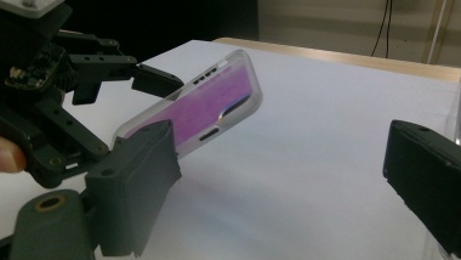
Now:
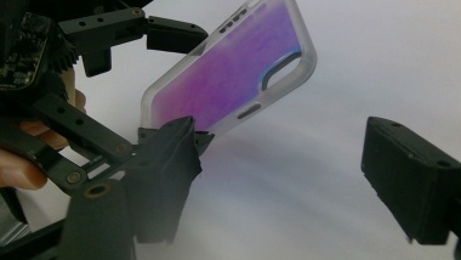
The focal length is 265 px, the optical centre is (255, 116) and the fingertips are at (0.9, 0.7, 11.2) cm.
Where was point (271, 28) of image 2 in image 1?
[233, 81]
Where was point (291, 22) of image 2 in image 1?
[248, 77]
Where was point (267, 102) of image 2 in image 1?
[224, 128]
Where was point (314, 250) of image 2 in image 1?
out of view
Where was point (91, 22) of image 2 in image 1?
[94, 59]
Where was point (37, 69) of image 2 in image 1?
[46, 79]
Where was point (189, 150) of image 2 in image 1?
[166, 153]
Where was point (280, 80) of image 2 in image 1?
[236, 111]
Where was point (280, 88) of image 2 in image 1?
[235, 116]
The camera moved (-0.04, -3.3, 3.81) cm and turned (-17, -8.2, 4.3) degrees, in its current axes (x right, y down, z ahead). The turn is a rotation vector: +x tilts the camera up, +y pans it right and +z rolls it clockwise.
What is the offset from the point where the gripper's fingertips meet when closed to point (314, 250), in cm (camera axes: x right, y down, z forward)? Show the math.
Same point in image 1: out of view, so can't triangulate
Depth by eye ≈ 16.6 cm
Right of the camera = (x - centre x) * depth / focal length = (314 - 255) * 16.6 / 265 = 3.7 cm
Down from the camera = (y - centre y) * depth / focal length = (250 - 116) * 16.6 / 265 = 8.4 cm
Offset = (right, down, depth) - fingertips = (3.7, 8.4, 16.6) - (0.9, 0.7, 11.2) = (2.8, 7.7, 5.4) cm
Between the fingers? no
